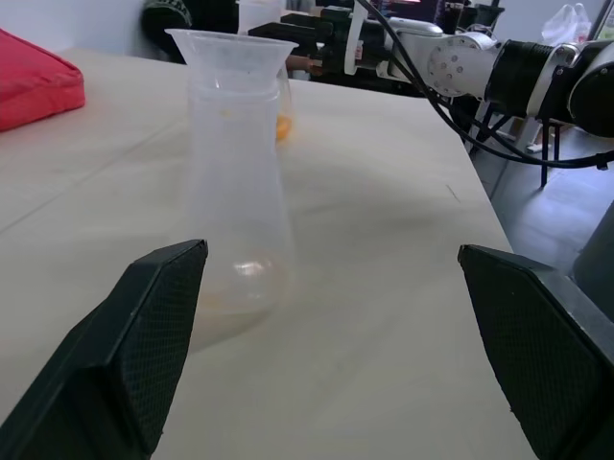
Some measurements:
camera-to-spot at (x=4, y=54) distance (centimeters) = 46.5
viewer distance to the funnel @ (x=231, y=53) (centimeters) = 15.3
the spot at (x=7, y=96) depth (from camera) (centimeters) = 41.3
